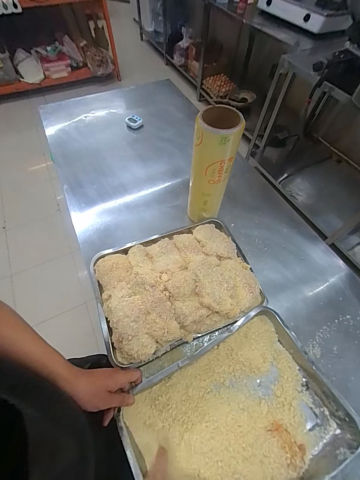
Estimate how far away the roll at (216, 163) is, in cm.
53.1
